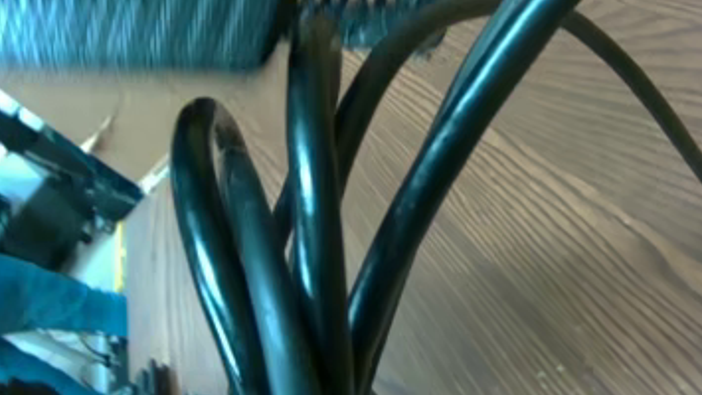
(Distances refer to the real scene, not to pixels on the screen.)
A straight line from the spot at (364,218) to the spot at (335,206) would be 45.0 cm long.
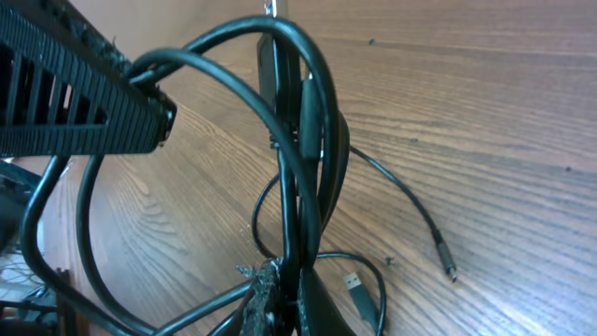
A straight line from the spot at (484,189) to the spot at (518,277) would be 7.0 cm long.
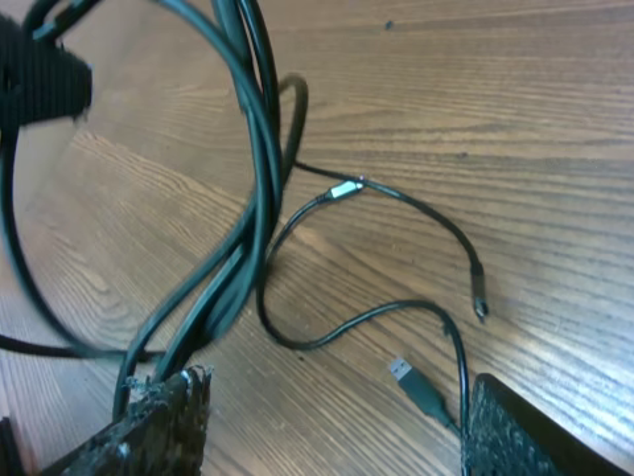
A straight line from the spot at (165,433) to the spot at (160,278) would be 41.6 cm long.
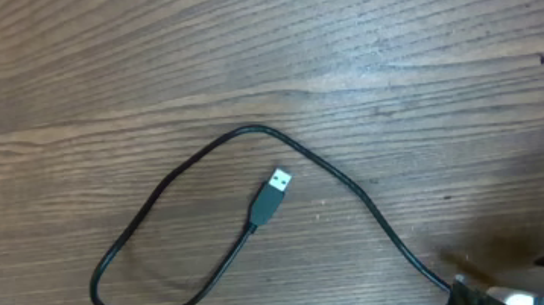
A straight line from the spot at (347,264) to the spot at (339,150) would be 7.7 cm long.
